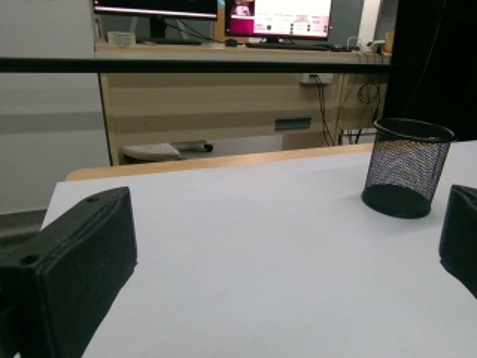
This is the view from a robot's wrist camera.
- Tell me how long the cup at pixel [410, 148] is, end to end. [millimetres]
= 126
